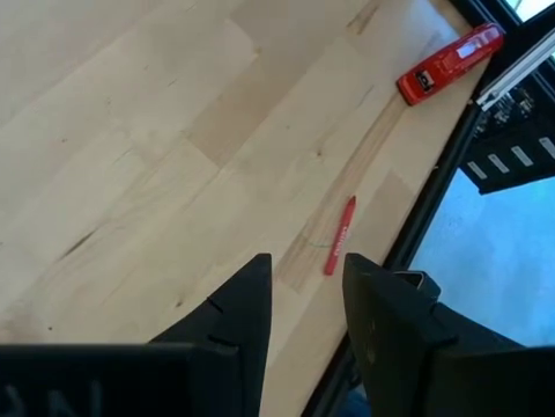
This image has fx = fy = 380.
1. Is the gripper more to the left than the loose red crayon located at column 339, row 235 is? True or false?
True.
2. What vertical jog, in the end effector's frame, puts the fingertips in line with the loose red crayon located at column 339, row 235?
Down 95 mm.
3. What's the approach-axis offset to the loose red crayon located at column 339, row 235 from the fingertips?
Approximately 248 mm.
